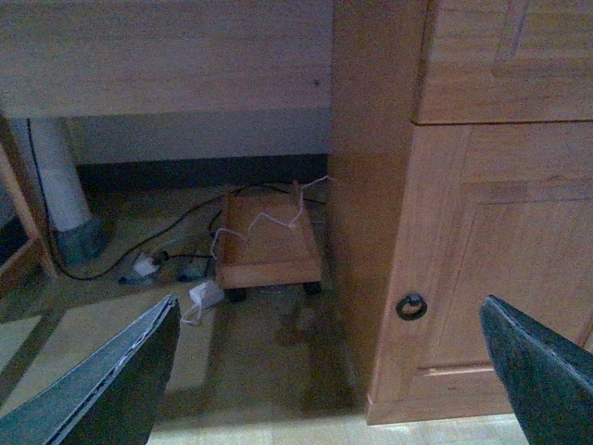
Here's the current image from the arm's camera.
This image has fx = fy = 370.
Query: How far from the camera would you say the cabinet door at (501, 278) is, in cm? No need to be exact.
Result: 48cm.
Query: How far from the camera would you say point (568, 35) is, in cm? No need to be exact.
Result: 33cm.
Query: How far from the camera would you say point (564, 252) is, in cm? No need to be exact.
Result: 46cm.
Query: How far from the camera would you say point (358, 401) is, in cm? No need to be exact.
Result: 68cm.
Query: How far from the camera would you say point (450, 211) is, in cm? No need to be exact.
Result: 42cm.
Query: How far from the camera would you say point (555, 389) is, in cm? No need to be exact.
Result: 8cm.
